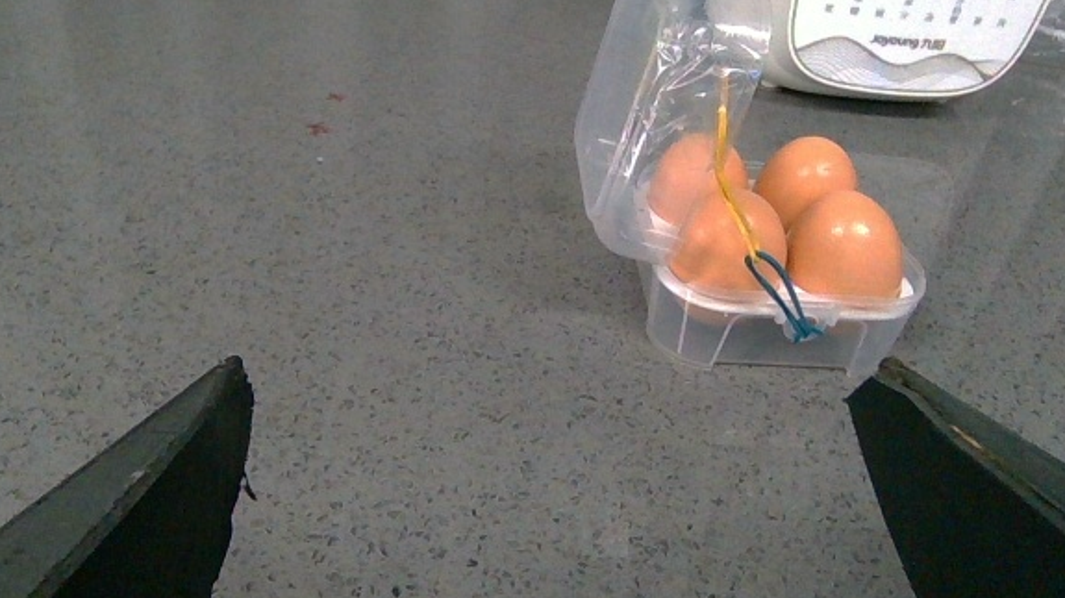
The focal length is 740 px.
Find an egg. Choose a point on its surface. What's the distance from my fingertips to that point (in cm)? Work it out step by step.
Where the fingertips would meet: at (551, 385), depth ≈ 10.2 cm
Egg: at (843, 241), depth ≈ 25.5 cm
Ahead = object depth − fingertip depth = 25.5 − 10.2 = 15.3 cm
Right of the fingertips ≈ 11.5 cm
Down from the fingertips ≈ -1.7 cm
Straight-line distance = √(ahead² + right² + down²) = √(15.3² + 11.5² + (-1.7)²) = 19.2 cm
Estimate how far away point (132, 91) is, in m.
0.472
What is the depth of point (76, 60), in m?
0.515
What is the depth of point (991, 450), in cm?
7.9
